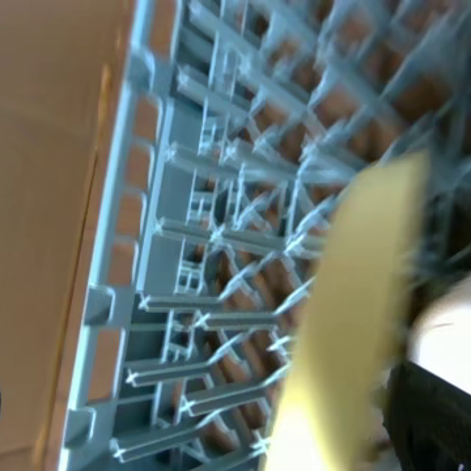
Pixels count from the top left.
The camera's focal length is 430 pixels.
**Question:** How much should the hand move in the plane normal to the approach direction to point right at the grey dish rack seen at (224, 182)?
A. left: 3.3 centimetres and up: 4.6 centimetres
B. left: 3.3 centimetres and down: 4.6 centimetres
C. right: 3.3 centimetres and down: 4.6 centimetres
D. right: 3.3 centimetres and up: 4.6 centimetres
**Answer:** C

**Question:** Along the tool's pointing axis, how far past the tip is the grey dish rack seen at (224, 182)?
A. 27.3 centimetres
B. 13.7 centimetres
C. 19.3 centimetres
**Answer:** A

